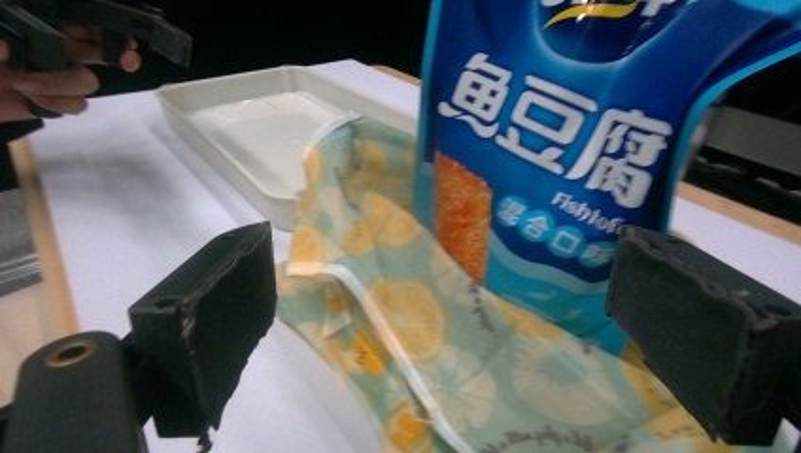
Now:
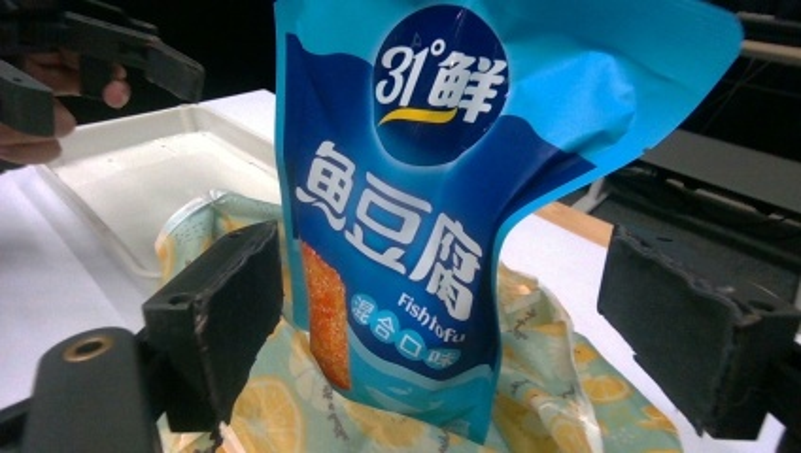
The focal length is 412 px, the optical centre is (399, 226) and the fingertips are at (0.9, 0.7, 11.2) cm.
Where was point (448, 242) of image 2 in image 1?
[619, 133]
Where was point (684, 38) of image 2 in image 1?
out of view
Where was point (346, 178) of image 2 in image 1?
[499, 87]
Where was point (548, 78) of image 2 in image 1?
out of view
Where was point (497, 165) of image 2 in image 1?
[688, 47]
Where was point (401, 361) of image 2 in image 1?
[550, 261]
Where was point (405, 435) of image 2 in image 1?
[550, 332]
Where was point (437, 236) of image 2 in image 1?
[602, 133]
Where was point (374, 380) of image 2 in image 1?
[513, 287]
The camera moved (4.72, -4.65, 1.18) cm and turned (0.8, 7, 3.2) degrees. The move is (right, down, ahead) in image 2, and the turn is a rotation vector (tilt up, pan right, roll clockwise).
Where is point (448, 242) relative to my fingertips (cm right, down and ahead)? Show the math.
Match in image 1: (619, 133)
Lens distortion: small
Without the rotation = (619, 133) rotated by (-0.8, -7, -3.2) degrees = (553, 134)
Disparity in y = 134 − 242 = -108 px
Pixels from centre = 134 − 226 = -92 px
Depth = (focal length × move down − pixels from centre × move ahead) ÷ disparity = (412 × (-4.65) − (-92) × 1.18) ÷ (-108) = (-1915.8 − (-108.56)) ÷ (-108) = -1807.24 ÷ (-108) = 16.7 cm
Right of the camera = (x − centre x) × depth ÷ focal length = (448 − 399) × 16.7 ÷ 412 = 2.0 cm
Down from the camera = (y − centre y) × depth ÷ focal length = (242 − 226) × 16.7 ÷ 412 = 0.6 cm
Offset = (right, down, depth) − fingertips = (2.0, 0.6, 16.7) − (0.9, 0.7, 11.2) = (1.1, -0.1, 5.5) cm
If I closed now, would that point be between the fingertips? no
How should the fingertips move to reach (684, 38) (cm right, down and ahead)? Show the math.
Match in image 1: out of view, so can't triangulate
Depth ≈ 11.9 cm
Right of the camera = (x − centre x) × depth ÷ focal length = (684 − 399) × 11.9 ÷ 412 = 8.2 cm
Down from the camera = (y − centre y) × depth ÷ focal length = (38 − 226) × 11.9 ÷ 412 = -5.4 cm
Offset = (right, down, depth) − fingertips = (8.2, -5.4, 11.9) − (0.9, 0.7, 11.2) = (7.3, -6.1, 0.7) cm
If I closed now, would that point be between the fingertips? no
